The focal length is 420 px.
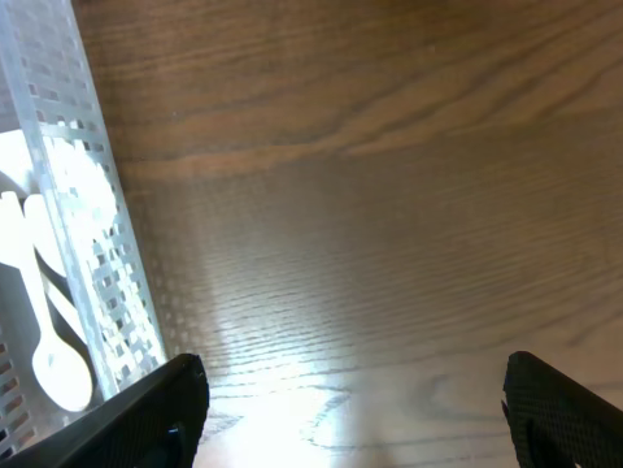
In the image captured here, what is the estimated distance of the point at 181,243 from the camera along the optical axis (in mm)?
314

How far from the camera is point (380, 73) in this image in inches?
11.37

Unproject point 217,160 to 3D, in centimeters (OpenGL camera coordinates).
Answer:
(-6.6, 5.2, -30.3)

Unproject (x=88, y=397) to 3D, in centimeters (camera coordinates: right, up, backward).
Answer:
(-16.2, -11.9, -32.2)

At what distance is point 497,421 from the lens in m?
0.329

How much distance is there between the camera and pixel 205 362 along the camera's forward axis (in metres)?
0.329

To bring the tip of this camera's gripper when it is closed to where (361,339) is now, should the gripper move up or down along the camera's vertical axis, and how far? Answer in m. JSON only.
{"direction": "down", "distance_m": 0.047}

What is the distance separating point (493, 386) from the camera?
0.324 meters

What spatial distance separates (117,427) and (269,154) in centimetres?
25.1

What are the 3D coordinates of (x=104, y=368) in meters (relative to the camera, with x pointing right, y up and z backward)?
(-0.109, -0.071, -0.231)

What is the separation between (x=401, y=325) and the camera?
0.319 metres

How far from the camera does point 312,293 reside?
31.7cm

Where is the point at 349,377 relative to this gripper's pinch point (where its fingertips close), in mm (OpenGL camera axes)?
(22, -77, -233)

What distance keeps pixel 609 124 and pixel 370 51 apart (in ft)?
0.598

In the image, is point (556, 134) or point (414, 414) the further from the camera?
point (414, 414)

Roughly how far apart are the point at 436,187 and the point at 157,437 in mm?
262

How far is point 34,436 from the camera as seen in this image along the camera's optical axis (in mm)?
330

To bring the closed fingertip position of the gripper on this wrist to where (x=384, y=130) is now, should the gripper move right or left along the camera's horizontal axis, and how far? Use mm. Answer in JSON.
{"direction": "right", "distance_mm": 44}

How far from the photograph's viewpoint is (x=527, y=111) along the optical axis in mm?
288

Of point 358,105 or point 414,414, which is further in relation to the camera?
point 414,414

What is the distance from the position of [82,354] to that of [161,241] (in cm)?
9.9

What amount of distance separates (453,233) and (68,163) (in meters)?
0.250

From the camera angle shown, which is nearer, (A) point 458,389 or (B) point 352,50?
(B) point 352,50

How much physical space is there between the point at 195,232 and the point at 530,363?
0.266 meters

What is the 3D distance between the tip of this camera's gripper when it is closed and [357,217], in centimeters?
21.8
